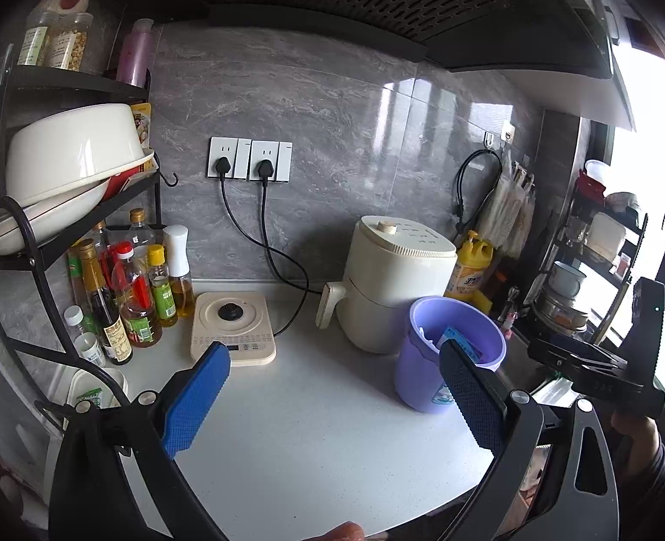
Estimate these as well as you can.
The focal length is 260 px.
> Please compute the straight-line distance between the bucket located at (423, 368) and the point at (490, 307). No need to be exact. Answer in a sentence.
The vector from the bucket located at (423, 368) to the point at (490, 307) has a length of 51 cm.
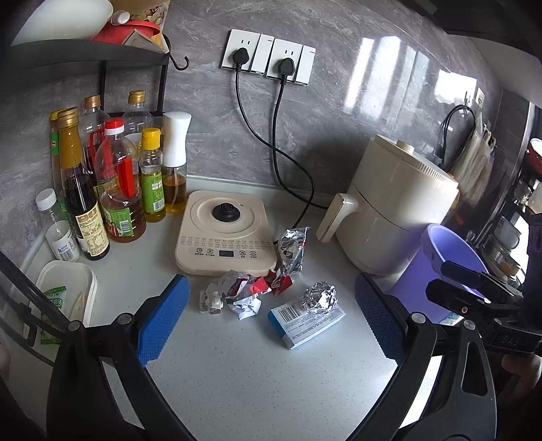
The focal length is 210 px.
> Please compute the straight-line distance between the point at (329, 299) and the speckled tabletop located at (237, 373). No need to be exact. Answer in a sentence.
The vector from the point at (329, 299) to the speckled tabletop located at (237, 373) has a length of 16 cm.
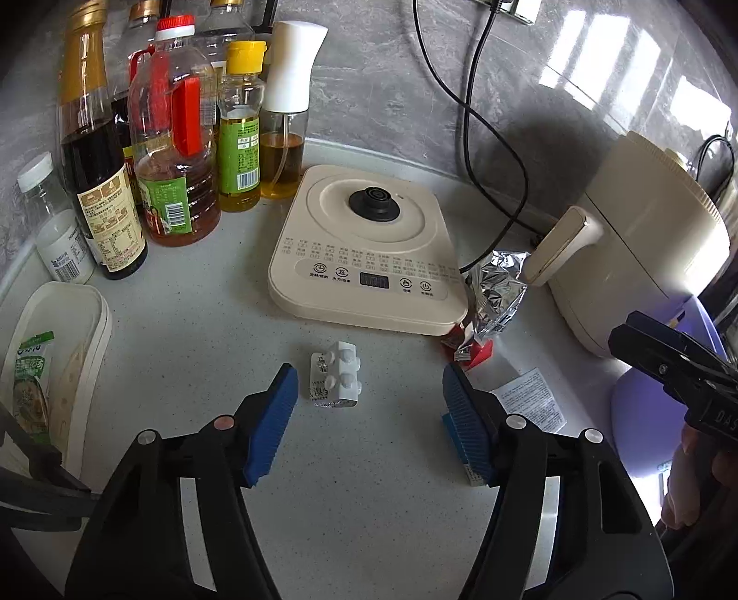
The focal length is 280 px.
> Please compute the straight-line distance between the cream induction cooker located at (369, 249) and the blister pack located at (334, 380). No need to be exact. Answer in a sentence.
The vector from the cream induction cooker located at (369, 249) to the blister pack located at (334, 380) has a length of 13 cm.
